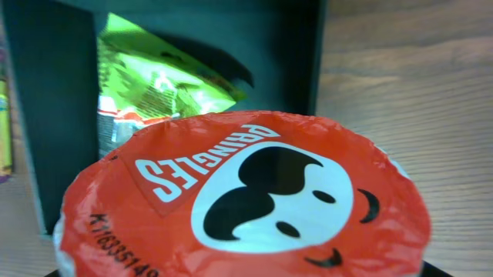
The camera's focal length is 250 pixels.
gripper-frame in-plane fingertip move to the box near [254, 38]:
Right 1 centimeter, up 6 centimeters.
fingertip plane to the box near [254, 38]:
14 centimeters.
